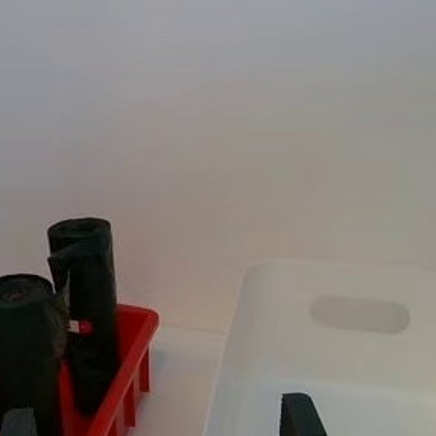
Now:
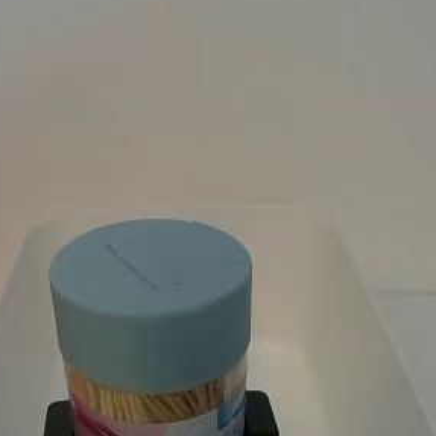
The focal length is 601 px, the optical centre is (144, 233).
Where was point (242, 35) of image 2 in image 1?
[434, 141]
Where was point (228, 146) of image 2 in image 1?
[410, 228]
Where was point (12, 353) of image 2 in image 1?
[235, 354]
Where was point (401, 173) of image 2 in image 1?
out of view
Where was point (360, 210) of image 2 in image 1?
out of view
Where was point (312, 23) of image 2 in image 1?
out of view
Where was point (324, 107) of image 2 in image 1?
out of view
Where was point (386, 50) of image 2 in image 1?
out of view
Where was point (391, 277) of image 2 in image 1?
out of view
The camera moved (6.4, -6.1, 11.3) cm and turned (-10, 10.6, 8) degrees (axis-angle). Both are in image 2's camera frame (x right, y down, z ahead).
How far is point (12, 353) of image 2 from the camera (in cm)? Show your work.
Match in image 1: (235, 354)
Lens distortion: small
With the camera's turn undone = (235, 354) rotated by (10, -10.6, -8) degrees = (131, 241)
Disparity in x = 131 - 12 = 119 px
Pixels from centre = 131 - 144 = -13 px
Depth = (focal length * move right - pixels from centre * move ahead) / disparity = (601 * 6.4 - (-13) * 11.3) / 119 = (3846.4 - (-146.9)) / 119 = 3993.3 / 119 = 33.6 cm
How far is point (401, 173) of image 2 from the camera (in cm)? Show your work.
Match in image 1: out of view, so can't triangulate
Estimated depth: about 42.6 cm
